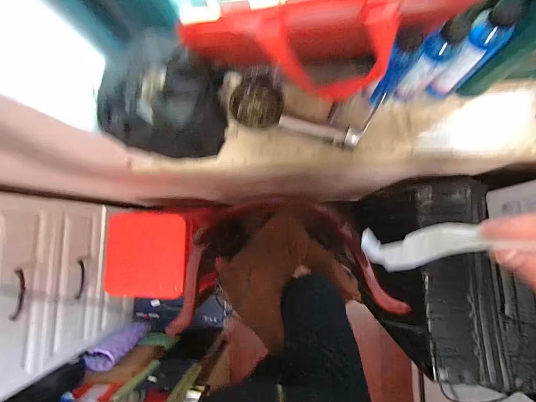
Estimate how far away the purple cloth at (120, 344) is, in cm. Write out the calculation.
Edges: (86, 370), (147, 324)
Physical size: about 31.3 cm
Apparent size = sqrt((147 - 86)^2 + (370 - 324)^2) = 76 px
Focal length: about 260 px
Depth = focal length * physical size / apparent size = 260 * 31.3 / 76 = 107.1 cm
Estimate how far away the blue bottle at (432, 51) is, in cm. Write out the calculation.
Edges: (462, 13), (404, 100)
Physical size: about 15.5 cm
Apparent size = sqrt((462 - 404)^2 + (100 - 13)^2) = 105 px
Depth = focal length * physical size / apparent size = 260 * 15.5 / 105 = 38.4 cm
